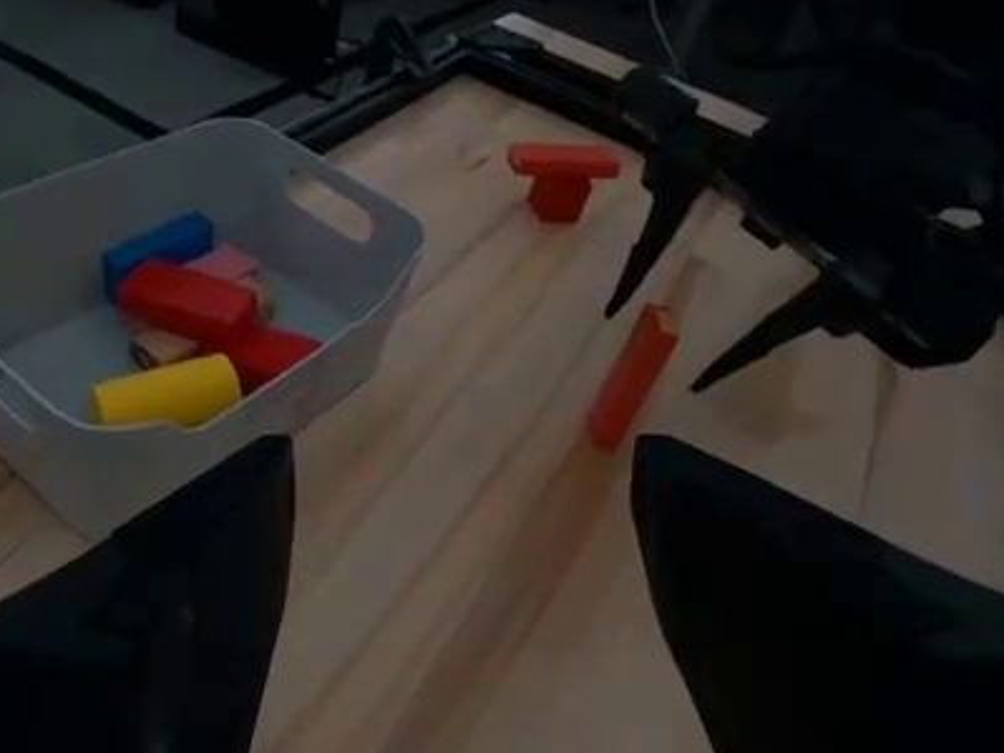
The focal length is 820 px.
**Question:** If this photo were rotated a full 360 degrees, would the red block at (x=197, y=305) end up to the right or left of the red bar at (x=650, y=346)?
**Answer:** Left.

**Question:** Which side, left or right, should the arm veer to avoid clipping the red block at (x=197, y=305)?
**Answer:** Right.

